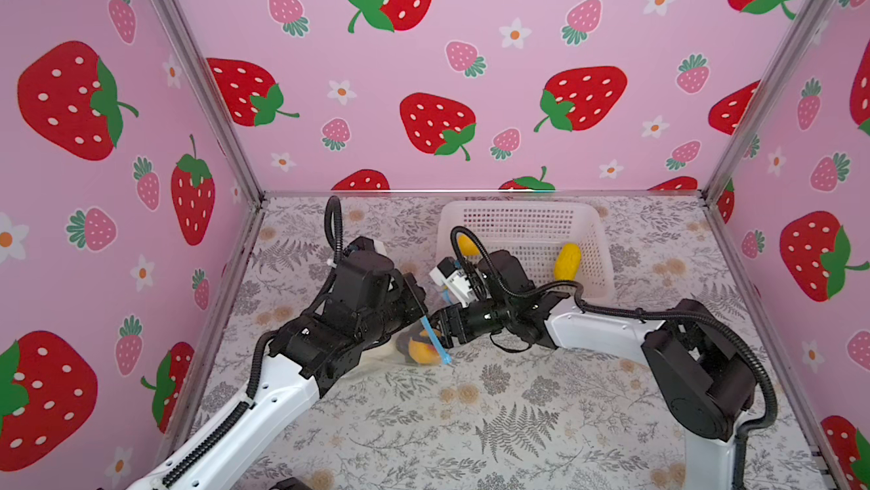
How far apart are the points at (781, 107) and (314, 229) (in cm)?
108.3
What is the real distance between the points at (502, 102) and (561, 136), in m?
0.174
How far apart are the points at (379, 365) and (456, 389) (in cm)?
15.6
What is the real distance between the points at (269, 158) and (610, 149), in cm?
84.2
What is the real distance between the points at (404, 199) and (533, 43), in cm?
49.4
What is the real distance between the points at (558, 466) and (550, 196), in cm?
66.1
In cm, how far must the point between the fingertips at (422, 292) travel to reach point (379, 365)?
23.7
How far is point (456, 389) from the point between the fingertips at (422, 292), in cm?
24.7
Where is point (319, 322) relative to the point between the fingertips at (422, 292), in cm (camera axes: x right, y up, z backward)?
-10.4, -1.0, 22.5
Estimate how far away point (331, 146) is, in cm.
116.8
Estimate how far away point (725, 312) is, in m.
1.024
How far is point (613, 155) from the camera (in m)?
1.195
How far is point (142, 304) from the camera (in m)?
0.839
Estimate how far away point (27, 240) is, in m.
0.608
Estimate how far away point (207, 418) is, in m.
0.876
